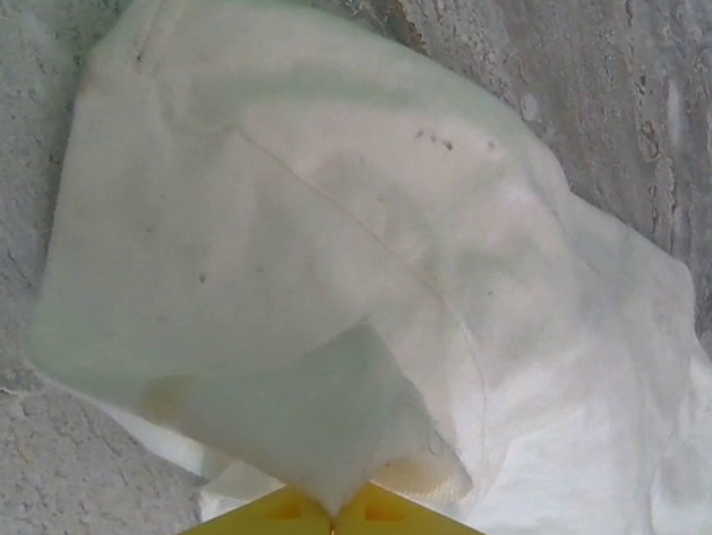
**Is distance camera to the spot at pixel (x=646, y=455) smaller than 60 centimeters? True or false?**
true

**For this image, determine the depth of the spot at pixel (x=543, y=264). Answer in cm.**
approx. 21.5 centimeters

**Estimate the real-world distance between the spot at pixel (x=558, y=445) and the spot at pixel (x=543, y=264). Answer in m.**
approx. 0.069 meters

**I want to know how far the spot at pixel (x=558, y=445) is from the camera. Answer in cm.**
approx. 23.0 centimeters

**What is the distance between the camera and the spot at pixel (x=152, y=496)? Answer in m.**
approx. 0.181 meters

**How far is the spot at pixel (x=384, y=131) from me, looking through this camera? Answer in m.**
approx. 0.190 meters

